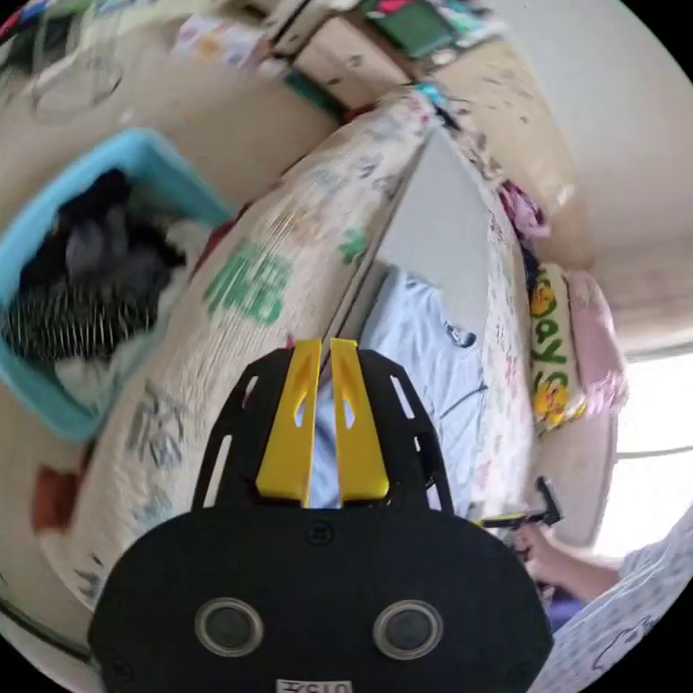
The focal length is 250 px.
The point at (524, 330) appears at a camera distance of 1091 mm.
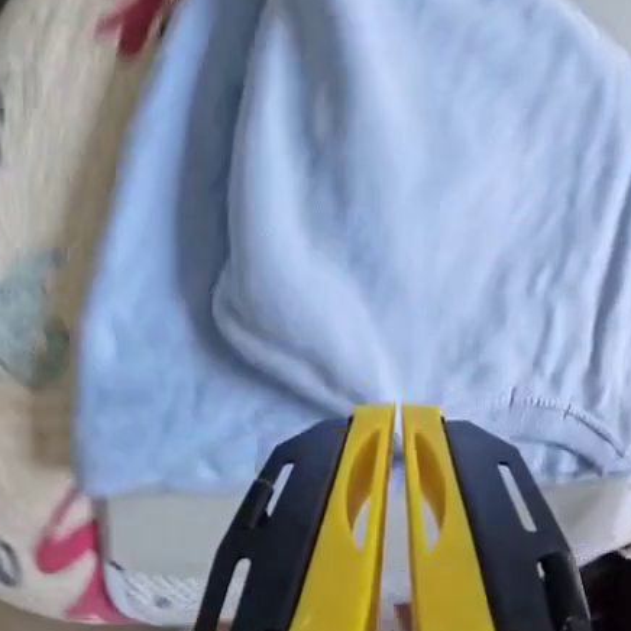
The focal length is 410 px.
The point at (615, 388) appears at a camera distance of 263 mm.
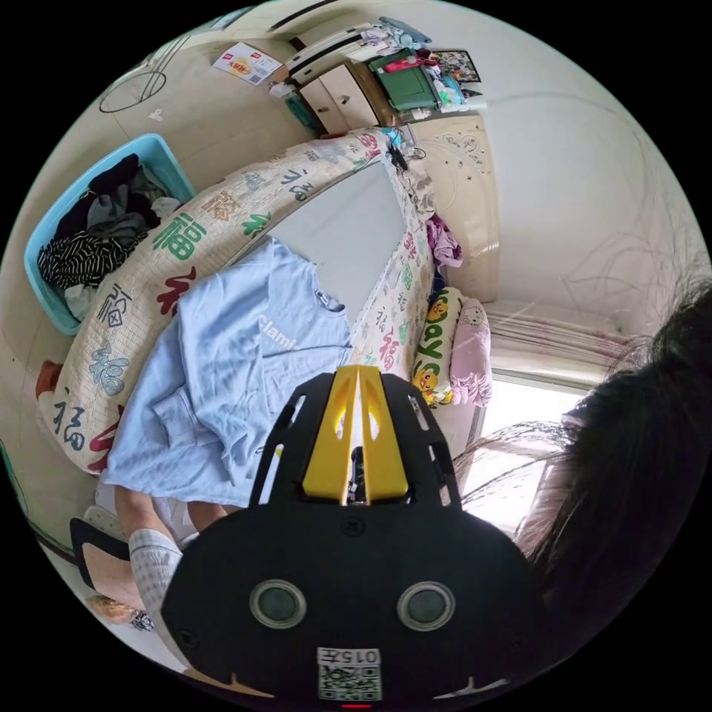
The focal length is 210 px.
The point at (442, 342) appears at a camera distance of 1406 mm.
